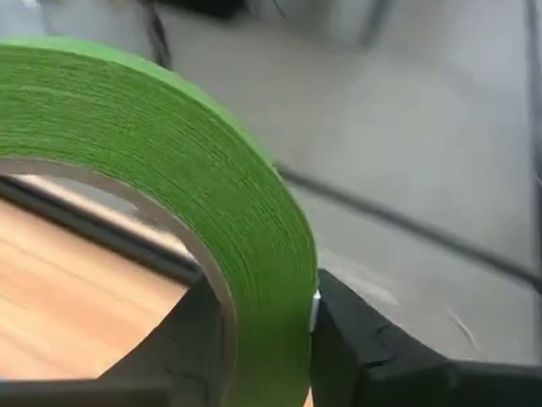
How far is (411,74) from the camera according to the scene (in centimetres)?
238.6

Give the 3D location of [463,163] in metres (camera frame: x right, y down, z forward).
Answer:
(0.822, -0.170, 1.991)

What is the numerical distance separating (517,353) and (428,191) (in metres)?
0.667

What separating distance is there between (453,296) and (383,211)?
0.383 metres

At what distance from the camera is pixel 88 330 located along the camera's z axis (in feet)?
1.049

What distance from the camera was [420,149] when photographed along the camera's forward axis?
199.1 centimetres

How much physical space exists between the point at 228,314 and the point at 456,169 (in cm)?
204.2

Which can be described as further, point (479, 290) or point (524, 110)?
point (524, 110)

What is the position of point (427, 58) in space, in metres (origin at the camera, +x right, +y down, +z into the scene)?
(0.852, -0.798, 2.535)

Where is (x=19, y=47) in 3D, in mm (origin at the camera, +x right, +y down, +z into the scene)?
(-41, -25, 65)

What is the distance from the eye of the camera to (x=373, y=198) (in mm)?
1725

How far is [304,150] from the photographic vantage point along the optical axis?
1817mm

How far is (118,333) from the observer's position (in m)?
0.324

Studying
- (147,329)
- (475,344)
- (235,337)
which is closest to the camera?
(235,337)

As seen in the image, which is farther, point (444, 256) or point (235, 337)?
point (444, 256)

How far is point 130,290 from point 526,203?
6.367ft

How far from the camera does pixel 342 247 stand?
1.531 meters

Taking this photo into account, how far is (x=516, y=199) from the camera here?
1912 millimetres

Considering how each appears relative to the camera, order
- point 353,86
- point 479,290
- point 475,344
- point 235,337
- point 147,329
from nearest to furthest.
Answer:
point 235,337 → point 147,329 → point 475,344 → point 479,290 → point 353,86

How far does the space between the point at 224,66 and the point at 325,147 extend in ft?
2.161

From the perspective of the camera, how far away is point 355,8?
9.070 ft

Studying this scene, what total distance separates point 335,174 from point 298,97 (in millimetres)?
489

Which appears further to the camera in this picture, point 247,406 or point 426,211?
point 426,211
